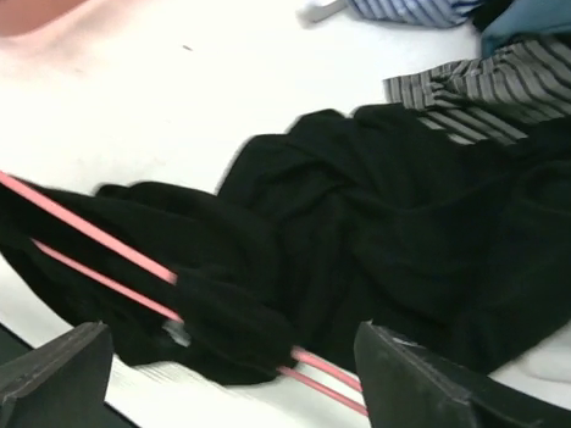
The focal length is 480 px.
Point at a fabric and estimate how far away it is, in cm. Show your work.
Position in the image: (542, 78)
Edges: (501, 48), (526, 134)
Span in pixels = √((526 − 501)² + (134 − 48)²) = 90 px
Actual span ≈ 6.8 cm
Depth = focal length × actual span / span in pixels = 480 × 6.8 / 90 = 36.3 cm
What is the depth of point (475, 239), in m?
0.357
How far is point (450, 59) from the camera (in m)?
0.453
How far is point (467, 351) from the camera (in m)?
0.381
